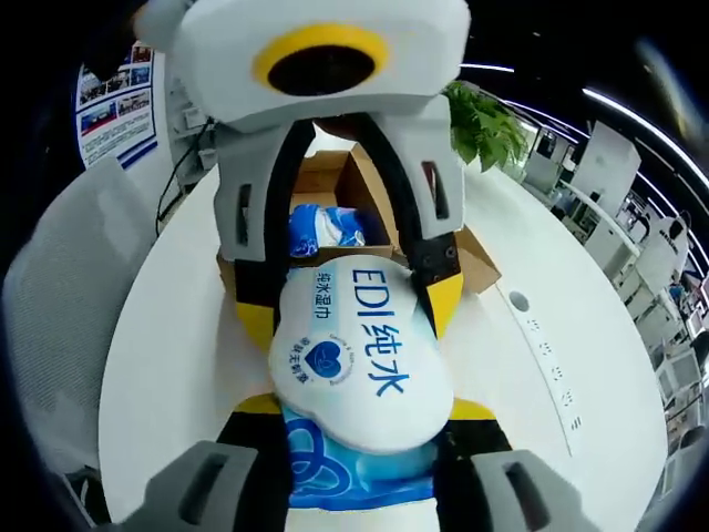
the brown cardboard shoe box near (471, 261) observed depth: 22 centimetres
the green plant near (489, 122) depth value: 36 centimetres
Euclidean distance the brown cardboard shoe box near (471, 261) to the green plant near (489, 122): 39 centimetres
the spot at pixel (541, 270) depth beyond the spot at pixel (424, 466): 31 centimetres
